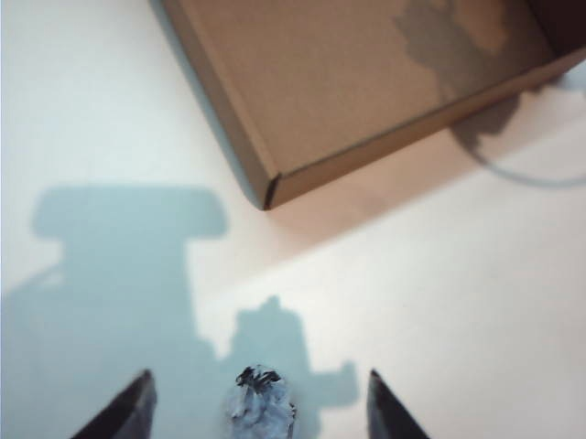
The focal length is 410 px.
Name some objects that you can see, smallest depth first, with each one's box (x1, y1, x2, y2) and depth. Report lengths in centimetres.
- crumpled plastic wrapper: [226, 365, 296, 439], 18.8 cm
- brown cardboard box: [164, 0, 586, 209], 22.8 cm

